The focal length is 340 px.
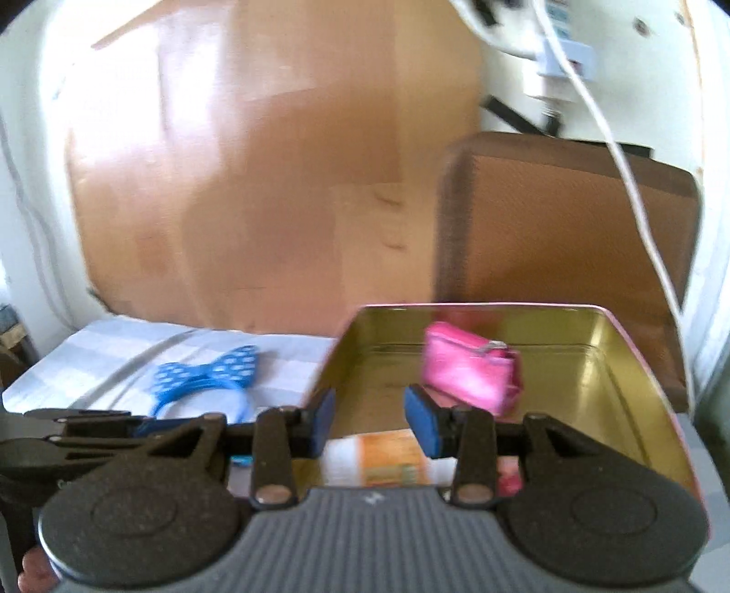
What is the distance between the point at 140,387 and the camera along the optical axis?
38.0 centimetres

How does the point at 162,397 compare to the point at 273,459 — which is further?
the point at 162,397

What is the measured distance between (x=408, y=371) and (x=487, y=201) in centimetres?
20.7

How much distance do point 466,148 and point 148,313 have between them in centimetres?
59.4

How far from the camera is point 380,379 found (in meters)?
0.38

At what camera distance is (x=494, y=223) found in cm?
33.3

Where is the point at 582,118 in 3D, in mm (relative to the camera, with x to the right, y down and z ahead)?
(225, -211, 269)

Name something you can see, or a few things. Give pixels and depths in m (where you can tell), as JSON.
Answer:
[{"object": "brown box", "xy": [566, 219], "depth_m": 0.309}, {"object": "large cardboard sheet", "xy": [274, 160], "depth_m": 0.350}, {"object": "white cable", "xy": [636, 198]}, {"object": "pale striped cloth", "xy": [105, 351], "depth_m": 0.466}, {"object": "pink pouch", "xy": [470, 370], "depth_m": 0.297}, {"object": "orange label", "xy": [388, 456]}]

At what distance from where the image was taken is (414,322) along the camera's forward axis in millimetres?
378

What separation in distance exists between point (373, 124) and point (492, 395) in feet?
0.96

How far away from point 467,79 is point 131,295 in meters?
0.64

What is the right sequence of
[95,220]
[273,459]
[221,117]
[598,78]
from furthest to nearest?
[95,220]
[221,117]
[598,78]
[273,459]

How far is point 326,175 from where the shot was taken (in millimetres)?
353

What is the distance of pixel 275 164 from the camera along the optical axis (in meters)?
0.35

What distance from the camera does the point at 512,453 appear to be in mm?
82

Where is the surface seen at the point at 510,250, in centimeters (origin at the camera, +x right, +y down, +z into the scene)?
(14.9, -6.9, 34.3)

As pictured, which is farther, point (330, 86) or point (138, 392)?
point (138, 392)

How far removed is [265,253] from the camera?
0.42m
